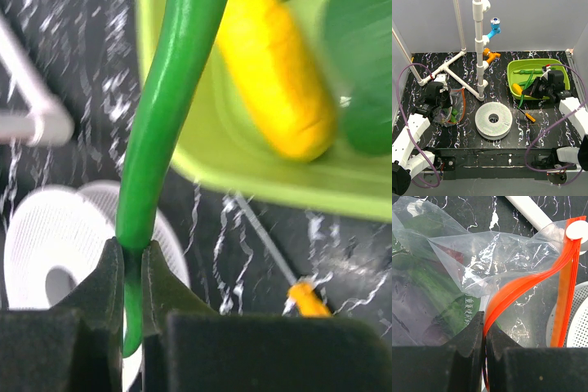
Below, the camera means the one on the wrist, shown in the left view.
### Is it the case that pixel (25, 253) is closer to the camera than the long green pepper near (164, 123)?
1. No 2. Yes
1

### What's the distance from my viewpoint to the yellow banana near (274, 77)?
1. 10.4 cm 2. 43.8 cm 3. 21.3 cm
3

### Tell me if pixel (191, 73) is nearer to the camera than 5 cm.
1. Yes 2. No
2

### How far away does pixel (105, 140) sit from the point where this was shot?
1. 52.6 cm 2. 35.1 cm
2

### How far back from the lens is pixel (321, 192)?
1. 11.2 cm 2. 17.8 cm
2

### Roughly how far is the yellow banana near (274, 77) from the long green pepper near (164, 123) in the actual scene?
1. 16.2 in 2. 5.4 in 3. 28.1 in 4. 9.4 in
2

